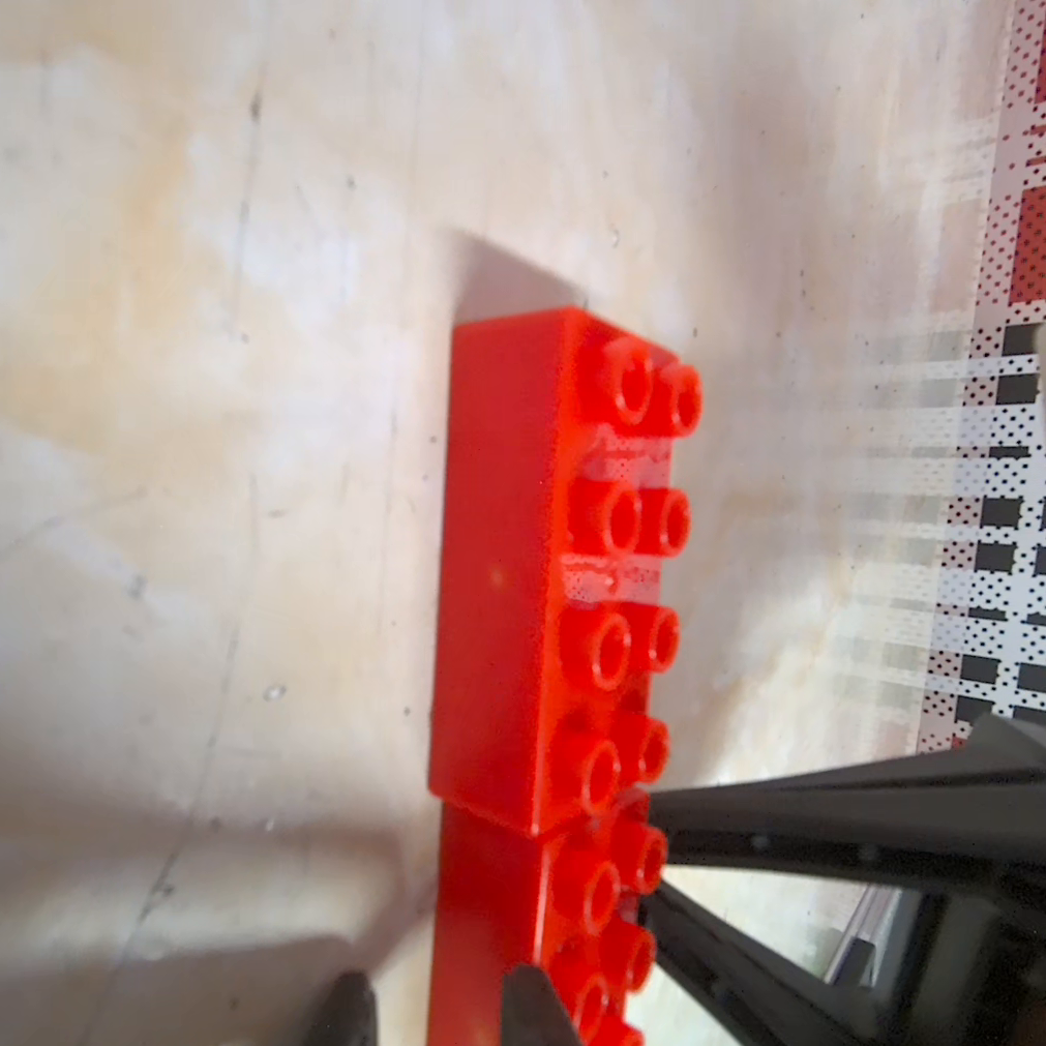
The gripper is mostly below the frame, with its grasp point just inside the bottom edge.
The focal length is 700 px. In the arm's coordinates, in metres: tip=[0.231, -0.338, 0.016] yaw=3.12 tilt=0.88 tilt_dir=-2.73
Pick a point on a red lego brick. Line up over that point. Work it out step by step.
Red lego brick: at (576, 401)
Going straight down, the gripper lands at: (395, 985)
Error right in the image ≈ 0.011 m
Error up in the image ≈ 0.075 m
Image right, in the arm's axes = (cos(yaw), sin(yaw)) = (cos(3.12), sin(3.12)) = (-1.000, 0.022)
Image up, in the arm's axes = (-sin(yaw), cos(yaw)) = (-0.022, -1.000)
Move = error right × image right + error up × image up = 0.011 × (-1.000, 0.022) + 0.075 × (-0.022, -1.000) = (-0.013, -0.075) m
Target = tip + move = (0.231, -0.338) + (-0.013, -0.075) = (0.218, -0.413) m
Distance to move = √((-0.013)² + (-0.075)²) = 0.076 m
Lined up before moving (within 0.02 m)? 0.076 ≥ 0.02, so no
